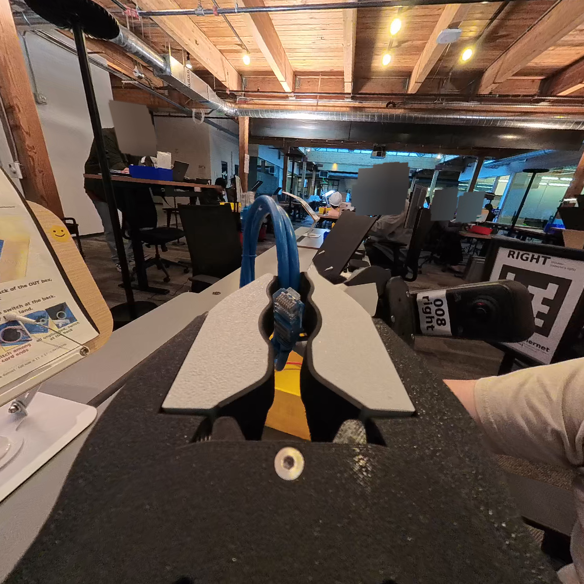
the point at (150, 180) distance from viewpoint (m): 2.06
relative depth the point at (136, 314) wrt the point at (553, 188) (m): -2.95
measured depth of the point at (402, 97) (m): 4.67
